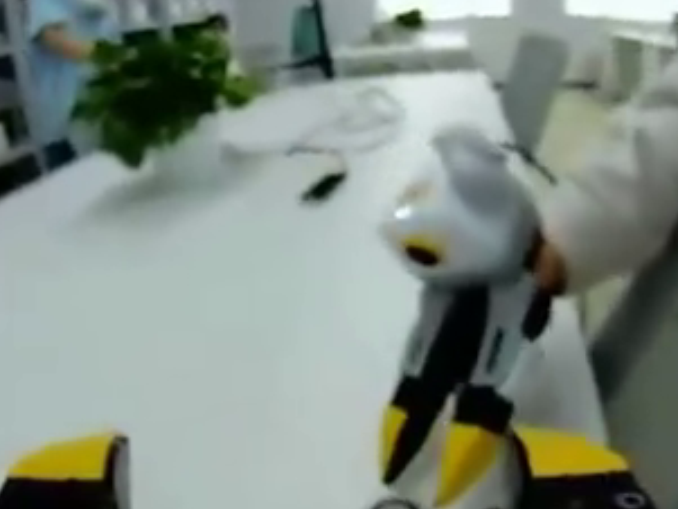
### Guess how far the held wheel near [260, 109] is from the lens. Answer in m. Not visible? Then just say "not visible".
not visible

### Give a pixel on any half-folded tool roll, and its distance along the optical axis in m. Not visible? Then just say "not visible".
not visible

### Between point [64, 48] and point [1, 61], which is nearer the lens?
point [64, 48]

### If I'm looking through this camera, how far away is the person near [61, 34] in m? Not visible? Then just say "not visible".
1.37 m

